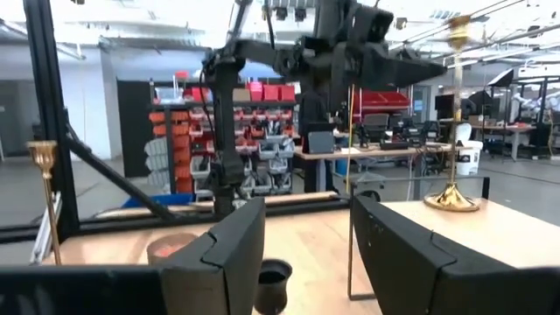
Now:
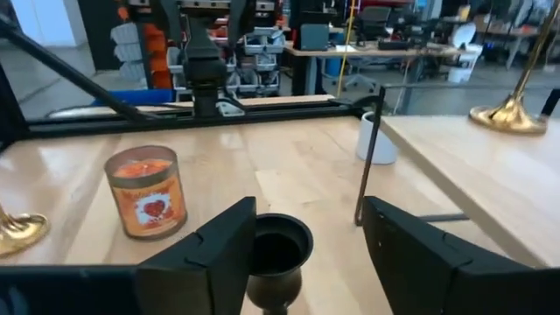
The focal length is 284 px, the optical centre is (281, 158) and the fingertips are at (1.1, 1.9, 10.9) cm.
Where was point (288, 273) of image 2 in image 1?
[277, 283]
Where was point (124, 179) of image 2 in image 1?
[162, 258]
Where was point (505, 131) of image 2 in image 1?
[450, 210]
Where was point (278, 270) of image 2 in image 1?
[271, 282]
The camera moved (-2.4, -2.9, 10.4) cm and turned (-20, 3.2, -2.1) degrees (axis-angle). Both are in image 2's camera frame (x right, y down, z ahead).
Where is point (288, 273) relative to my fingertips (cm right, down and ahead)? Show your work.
Match in image 1: (277, 283)
Lens distortion: small
Corrected for the turn = (277, 283) rotated by (20, -3.2, 2.1) degrees = (259, 176)
Parallax in y = 176 − 273 = -97 px
Pixels from centre = 176 − 158 = 18 px
Depth = (focal length × move down − pixels from centre × move ahead) / parallax = (284 × (-2.9) − 18 × 10.4) / (-97) = (-823.6 − 187.2) / (-97) = -1010.8 / (-97) = 10.4 cm
Right of the camera = (x − centre x) × depth / focal length = (288 − 281) × 10.4 / 284 = 0.3 cm
Down from the camera = (y − centre y) × depth / focal length = (273 − 158) × 10.4 / 284 = 4.2 cm
Offset = (right, down, depth) − fingertips = (0.3, 4.2, 10.4) − (1.1, 1.9, 10.9) = (-0.8, 2.3, -0.5) cm
Would closing now pinch that exact spot? no
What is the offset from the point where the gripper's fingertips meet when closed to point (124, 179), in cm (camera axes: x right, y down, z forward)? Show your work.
Match in image 1: (162, 258)
Lens distortion: small
Corrected for the turn = (162, 258) rotated by (20, -3.2, 2.1) degrees = (148, 152)
Parallax in y = 152 − 179 = -27 px
Pixels from centre = 152 − 158 = -6 px
Depth = (focal length × move down − pixels from centre × move ahead) / parallax = (284 × (-2.9) − (-6) × 10.4) / (-27) = (-823.6 − (-62.4)) / (-27) = -761.2 / (-27) = 28.2 cm
Right of the camera = (x − centre x) × depth / focal length = (124 − 281) × 28.2 / 284 = -15.6 cm
Down from the camera = (y − centre y) × depth / focal length = (179 − 158) × 28.2 / 284 = 2.1 cm
Offset = (right, down, depth) − fingertips = (-15.6, 2.1, 28.2) − (1.1, 1.9, 10.9) = (-16.7, 0.2, 17.3) cm
Would closing now pinch that exact spot? no
